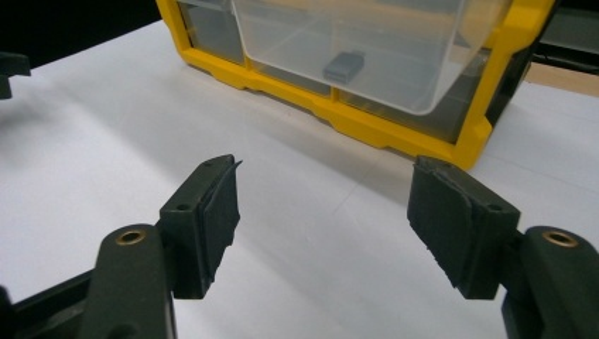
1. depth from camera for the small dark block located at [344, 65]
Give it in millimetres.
147 millimetres
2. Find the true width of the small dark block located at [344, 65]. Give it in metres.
0.018 metres
